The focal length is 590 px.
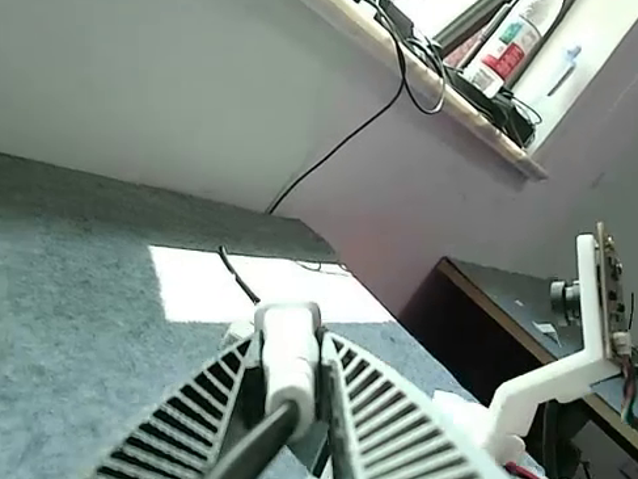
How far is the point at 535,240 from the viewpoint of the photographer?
1432mm

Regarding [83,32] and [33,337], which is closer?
[33,337]

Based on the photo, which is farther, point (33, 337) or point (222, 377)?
point (33, 337)

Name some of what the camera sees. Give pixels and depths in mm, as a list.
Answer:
- white plug (286, 372): 113 mm

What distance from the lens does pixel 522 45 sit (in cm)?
100.3

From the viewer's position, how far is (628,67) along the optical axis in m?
1.18

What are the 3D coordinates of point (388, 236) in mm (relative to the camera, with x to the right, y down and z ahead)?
(115, -4, 983)

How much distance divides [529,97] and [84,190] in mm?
949

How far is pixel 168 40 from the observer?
514mm

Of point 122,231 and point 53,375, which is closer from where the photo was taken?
point 53,375

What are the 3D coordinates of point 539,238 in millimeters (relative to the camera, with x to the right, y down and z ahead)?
(527, -3, 1433)

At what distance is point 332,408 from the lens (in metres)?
0.10

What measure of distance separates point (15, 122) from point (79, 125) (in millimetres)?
53

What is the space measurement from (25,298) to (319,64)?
40.4 centimetres

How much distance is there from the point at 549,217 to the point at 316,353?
138.3 cm

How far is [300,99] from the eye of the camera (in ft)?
2.17

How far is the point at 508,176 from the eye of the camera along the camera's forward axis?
112.2cm

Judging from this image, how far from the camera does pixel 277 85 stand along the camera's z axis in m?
0.62
